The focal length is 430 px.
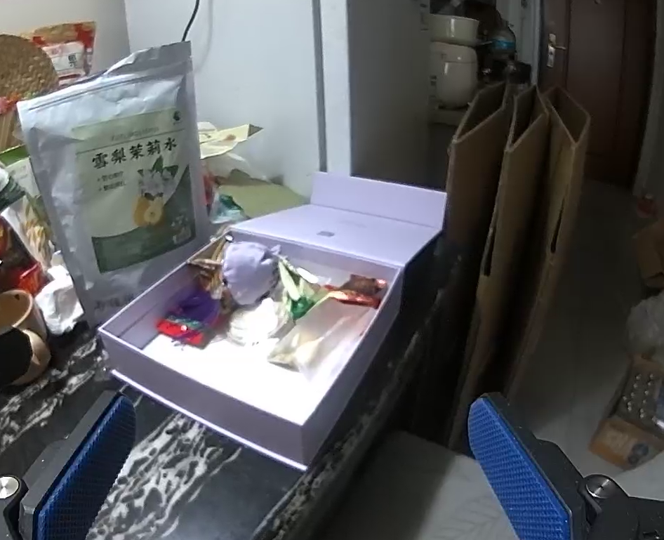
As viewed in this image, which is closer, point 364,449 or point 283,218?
point 364,449

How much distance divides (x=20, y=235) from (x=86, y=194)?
0.144 m

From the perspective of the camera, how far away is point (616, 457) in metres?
0.973

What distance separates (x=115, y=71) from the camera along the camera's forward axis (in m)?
0.362

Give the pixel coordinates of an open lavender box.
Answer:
(241, 395)

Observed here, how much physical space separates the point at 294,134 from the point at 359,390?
455 mm

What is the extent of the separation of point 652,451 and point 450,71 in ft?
4.091

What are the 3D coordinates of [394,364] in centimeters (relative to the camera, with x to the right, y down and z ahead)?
(6.2, 9.2, 41.4)

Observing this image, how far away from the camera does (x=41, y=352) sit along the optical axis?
34.2 cm

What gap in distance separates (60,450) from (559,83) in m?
3.529

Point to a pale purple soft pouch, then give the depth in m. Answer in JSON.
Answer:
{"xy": [246, 270], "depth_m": 0.425}

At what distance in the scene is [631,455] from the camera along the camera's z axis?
932 mm

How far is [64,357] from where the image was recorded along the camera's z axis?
405mm

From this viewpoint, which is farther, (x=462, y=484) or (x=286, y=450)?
(x=462, y=484)

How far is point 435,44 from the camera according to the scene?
3.760 ft

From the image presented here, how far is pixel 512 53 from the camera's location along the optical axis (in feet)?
6.565

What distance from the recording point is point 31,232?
1.509 feet

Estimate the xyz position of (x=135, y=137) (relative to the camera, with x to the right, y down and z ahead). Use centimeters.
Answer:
(-19.9, -13.6, 39.6)

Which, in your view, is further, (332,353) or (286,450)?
(332,353)
